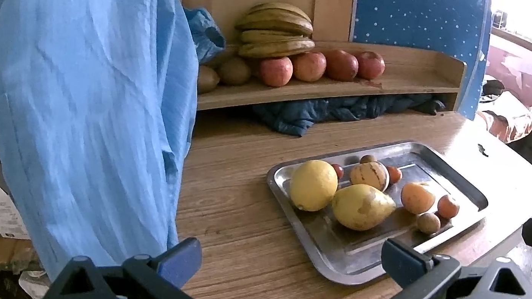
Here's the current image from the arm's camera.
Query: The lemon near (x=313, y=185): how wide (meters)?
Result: 0.052 meters.
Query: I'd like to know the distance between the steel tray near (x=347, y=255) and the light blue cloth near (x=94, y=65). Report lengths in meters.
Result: 0.295 meters.
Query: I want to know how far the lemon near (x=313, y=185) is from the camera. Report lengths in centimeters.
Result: 30.7 centimeters.
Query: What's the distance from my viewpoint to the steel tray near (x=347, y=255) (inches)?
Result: 11.1 inches.
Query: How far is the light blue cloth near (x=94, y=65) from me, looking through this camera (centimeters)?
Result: 16.9 centimeters.
